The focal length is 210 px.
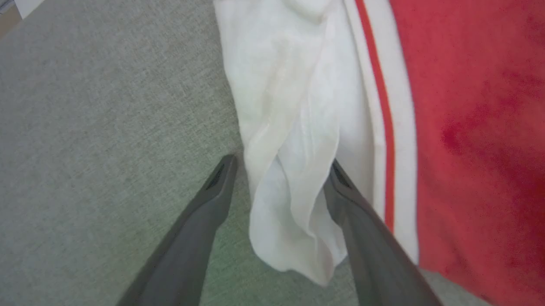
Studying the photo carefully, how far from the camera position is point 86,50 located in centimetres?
9.9

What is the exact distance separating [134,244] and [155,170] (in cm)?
3.5

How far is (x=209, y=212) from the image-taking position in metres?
0.07

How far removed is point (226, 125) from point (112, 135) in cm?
5.5

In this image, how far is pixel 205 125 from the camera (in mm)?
91

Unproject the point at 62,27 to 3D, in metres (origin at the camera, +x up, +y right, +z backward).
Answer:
(0.066, -0.110, -0.101)

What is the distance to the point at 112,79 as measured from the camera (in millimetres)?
96

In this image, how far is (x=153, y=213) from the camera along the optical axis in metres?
0.09

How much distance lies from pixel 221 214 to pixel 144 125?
5.4 centimetres

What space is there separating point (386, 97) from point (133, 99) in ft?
0.37

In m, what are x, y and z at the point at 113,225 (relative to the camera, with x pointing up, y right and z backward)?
(-0.034, -0.073, -0.096)

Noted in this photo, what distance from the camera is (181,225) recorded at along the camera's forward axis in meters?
0.07

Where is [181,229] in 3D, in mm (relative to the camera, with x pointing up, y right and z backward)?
(-24, -28, -65)

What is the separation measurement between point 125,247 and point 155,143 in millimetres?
50

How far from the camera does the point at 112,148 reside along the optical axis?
0.10 metres

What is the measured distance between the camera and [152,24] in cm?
9.5

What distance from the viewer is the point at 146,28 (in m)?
0.10
